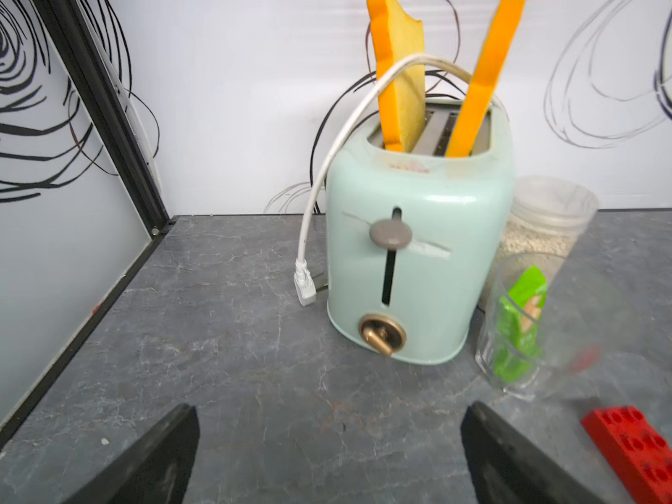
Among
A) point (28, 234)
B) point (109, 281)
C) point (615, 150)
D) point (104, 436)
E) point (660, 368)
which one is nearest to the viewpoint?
point (104, 436)

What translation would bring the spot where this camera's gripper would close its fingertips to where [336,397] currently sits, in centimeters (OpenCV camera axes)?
(0.3, 6.4, 14.3)

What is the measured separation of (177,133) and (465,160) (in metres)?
0.417

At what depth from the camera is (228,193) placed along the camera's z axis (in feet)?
1.554

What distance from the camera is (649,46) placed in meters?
0.375

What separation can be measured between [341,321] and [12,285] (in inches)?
12.79

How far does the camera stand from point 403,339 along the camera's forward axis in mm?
223

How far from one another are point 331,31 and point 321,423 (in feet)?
1.341

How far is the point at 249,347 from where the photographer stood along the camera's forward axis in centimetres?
27.3

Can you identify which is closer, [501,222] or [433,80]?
[501,222]

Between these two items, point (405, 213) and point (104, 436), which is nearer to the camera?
point (405, 213)

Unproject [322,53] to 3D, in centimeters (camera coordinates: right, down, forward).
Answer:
(-1.8, -24.1, 36.8)

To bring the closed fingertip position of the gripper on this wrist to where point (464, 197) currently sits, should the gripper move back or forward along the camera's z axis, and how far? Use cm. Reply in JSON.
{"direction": "forward", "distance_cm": 7.0}

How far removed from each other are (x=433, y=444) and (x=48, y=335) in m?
0.387

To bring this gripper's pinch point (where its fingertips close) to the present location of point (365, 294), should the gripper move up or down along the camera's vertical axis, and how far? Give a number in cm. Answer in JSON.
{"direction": "up", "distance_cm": 2.0}

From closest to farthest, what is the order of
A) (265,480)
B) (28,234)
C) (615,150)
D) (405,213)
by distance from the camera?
(405,213), (265,480), (28,234), (615,150)

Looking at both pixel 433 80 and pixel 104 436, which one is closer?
pixel 104 436

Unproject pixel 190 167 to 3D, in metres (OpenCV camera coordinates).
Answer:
(-0.237, -0.127, 0.449)

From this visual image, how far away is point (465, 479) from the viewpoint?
0.196 m

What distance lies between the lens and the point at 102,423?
8.75 inches

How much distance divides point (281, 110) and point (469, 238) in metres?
0.334

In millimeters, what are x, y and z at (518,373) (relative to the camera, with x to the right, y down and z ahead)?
(139, 87, 218)

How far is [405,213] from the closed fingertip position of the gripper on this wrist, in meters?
0.113

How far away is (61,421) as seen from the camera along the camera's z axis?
224mm

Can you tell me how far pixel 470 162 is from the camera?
184 mm

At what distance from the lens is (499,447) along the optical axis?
0.245 feet
